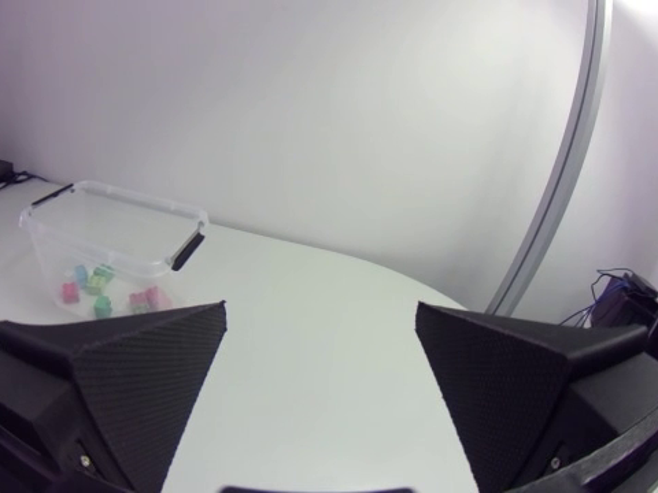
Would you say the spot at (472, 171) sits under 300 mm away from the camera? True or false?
false

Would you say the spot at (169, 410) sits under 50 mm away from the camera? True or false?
false

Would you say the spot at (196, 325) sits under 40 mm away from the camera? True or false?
false

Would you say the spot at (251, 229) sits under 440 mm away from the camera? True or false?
false

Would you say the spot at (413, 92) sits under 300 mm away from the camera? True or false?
false

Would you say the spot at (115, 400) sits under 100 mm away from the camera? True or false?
true

